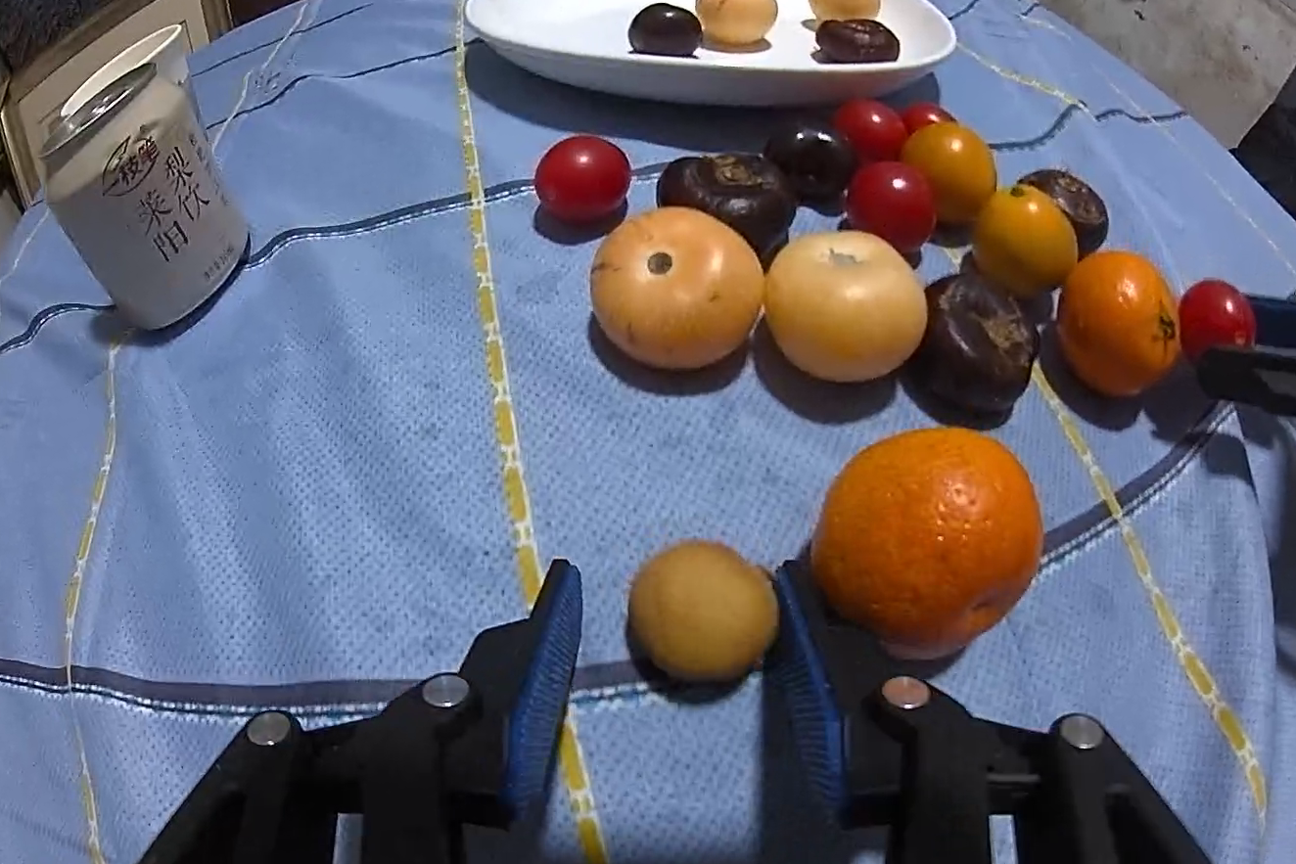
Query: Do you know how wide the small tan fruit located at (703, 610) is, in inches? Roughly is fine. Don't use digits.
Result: One inch.
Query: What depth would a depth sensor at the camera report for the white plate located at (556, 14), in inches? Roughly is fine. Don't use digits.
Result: Eleven inches.
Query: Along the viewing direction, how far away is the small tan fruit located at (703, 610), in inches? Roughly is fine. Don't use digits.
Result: Four inches.
